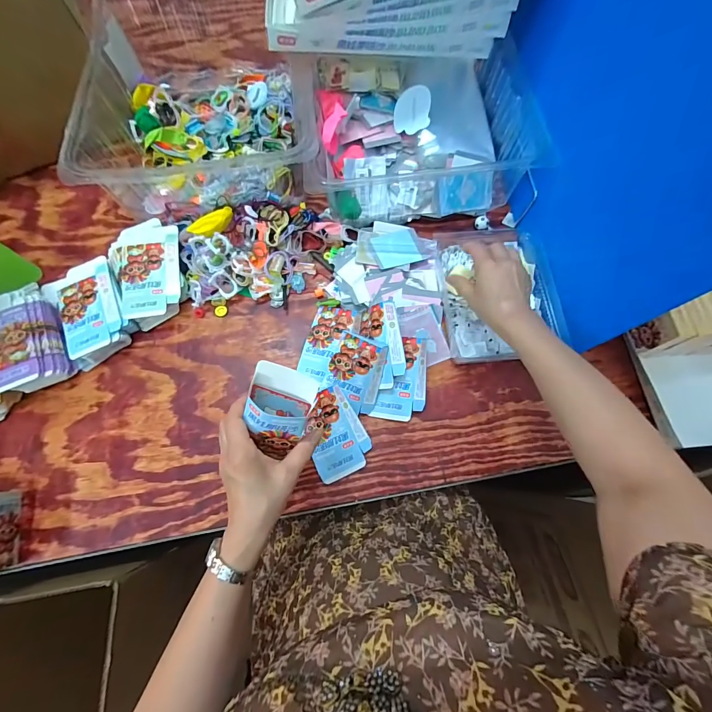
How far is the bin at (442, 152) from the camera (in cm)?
57.9
